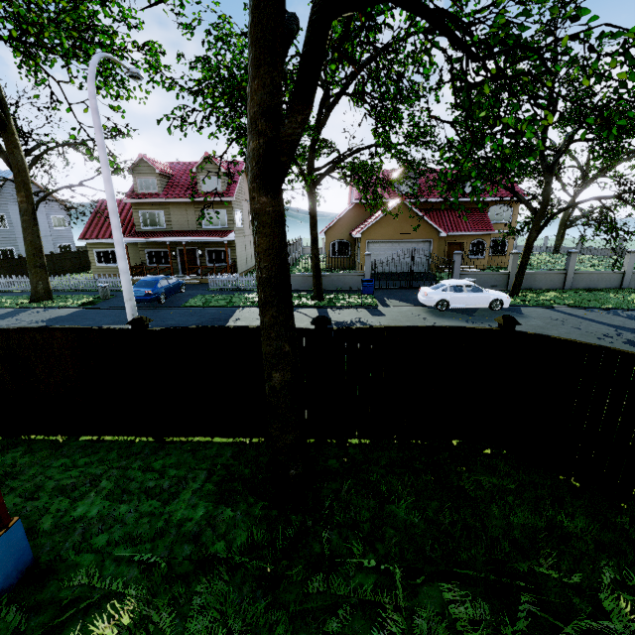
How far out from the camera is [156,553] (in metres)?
4.24

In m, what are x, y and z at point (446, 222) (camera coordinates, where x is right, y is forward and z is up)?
(11.71, 28.70, 8.57)

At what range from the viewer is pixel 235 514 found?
15.8 ft

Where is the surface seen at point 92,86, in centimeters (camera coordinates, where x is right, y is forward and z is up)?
(-561, 793, 576)

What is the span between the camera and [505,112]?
5.16m

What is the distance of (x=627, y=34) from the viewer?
159 inches

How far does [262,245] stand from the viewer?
14.0ft

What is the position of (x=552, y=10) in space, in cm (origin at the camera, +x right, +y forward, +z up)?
(302, 408, 395)

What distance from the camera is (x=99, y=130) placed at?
8.16 meters

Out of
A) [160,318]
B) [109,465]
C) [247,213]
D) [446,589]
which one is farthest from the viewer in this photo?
[247,213]

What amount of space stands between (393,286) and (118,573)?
2001 centimetres

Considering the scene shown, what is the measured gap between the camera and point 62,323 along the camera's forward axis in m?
15.3

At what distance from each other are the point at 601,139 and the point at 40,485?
76.3 ft

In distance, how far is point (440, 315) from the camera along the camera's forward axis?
15.9 metres

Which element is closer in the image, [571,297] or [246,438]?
[246,438]

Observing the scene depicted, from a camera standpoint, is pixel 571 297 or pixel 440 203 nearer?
pixel 571 297

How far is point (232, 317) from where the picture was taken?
15.9 metres

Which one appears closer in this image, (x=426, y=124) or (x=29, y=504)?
(x=29, y=504)

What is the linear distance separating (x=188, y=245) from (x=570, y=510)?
26.8 meters

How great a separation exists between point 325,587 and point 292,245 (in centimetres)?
3240

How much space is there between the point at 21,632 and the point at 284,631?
9.27 feet

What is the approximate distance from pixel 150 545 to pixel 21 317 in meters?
18.1

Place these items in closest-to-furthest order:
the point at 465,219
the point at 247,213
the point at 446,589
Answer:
the point at 446,589 < the point at 465,219 < the point at 247,213
